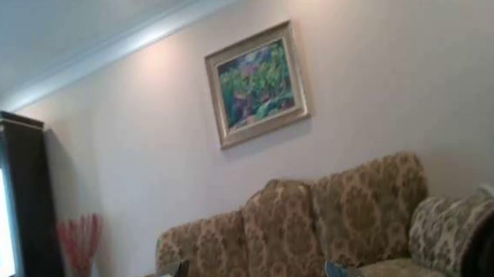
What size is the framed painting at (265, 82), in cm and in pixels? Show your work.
Real size: about 77.1 cm
Edge pixels: (212, 93), (301, 75)
Apparent size = sqrt((301 - 212)^2 + (93 - 75)^2) = 91 px
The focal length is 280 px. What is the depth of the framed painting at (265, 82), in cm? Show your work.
Distance = focal length * real size / apparent size = 280 * 77.1 / 91 = 237.2 cm
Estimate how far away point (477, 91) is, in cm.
205.1
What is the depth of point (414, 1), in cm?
216.3
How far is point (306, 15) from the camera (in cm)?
235.2
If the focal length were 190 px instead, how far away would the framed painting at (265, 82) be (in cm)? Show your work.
Distance = focal length * real size / apparent size = 190 * 77.1 / 91 = 161.0 cm
